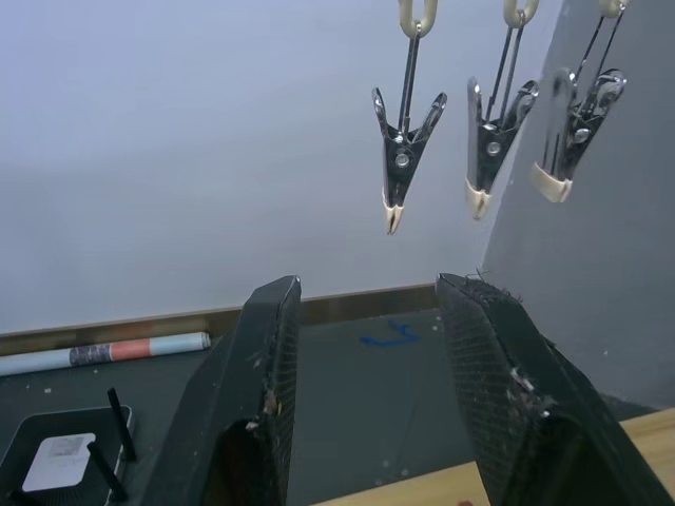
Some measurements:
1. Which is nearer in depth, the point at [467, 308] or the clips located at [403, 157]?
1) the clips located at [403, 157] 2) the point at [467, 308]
2)
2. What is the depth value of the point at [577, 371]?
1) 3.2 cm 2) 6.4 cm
2)
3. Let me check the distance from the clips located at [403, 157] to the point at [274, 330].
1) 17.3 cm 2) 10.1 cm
1)
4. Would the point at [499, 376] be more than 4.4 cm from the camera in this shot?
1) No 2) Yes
2)
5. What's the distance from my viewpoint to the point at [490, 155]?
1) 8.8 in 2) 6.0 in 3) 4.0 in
1)
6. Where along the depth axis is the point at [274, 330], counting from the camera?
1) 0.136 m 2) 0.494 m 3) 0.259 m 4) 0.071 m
4)
